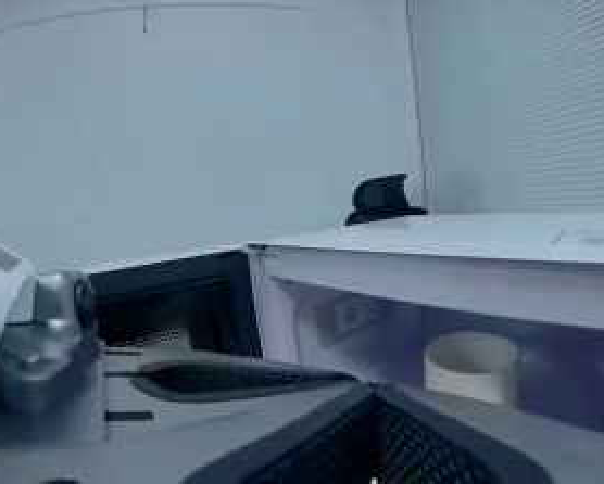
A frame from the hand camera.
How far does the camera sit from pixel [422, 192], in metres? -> 1.609 metres
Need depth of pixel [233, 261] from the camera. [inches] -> 12.2 inches
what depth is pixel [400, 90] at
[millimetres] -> 1654 millimetres
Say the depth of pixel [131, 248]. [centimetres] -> 164.7 centimetres
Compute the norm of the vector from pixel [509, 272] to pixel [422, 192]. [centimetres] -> 158.8 centimetres
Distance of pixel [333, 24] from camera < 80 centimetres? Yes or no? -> No
